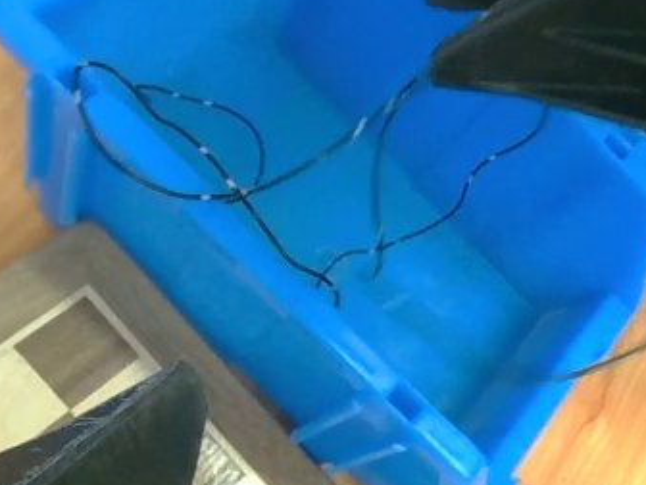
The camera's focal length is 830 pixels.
**Question:** Between the spot at pixel column 74, row 389 and the spot at pixel column 566, row 266, what's closest to the camera? Reply in plain English.
**Answer:** Comparing how far the spot at pixel column 74, row 389 and the spot at pixel column 566, row 266 are from the camera, the nearer is the spot at pixel column 74, row 389.

**Question:** what depth is the spot at pixel column 452, row 235 at
In cm, please. A rough figure will do. Reply in plain English.
**Answer:** Seen from the camera, the spot at pixel column 452, row 235 lies at a depth of 41 centimetres.

**Question:** dist the spot at pixel column 323, row 54 to the spot at pixel column 452, row 235 in cm? A rough figure will do. Reply in plain English.
**Answer:** As the crow flies, the spot at pixel column 323, row 54 to the spot at pixel column 452, row 235 is 10 centimetres.

**Question:** i need the depth for the spot at pixel column 523, row 314
In cm, please. A rough figure will do. Reply in plain English.
**Answer:** The spot at pixel column 523, row 314 has a depth from the camera of 40 centimetres.

**Question:** I want to know how far the spot at pixel column 323, row 54 is from the camera. In cm, please. A rough figure will do. Reply in plain English.
**Answer:** The z-distance from the camera to the spot at pixel column 323, row 54 is 39 centimetres.

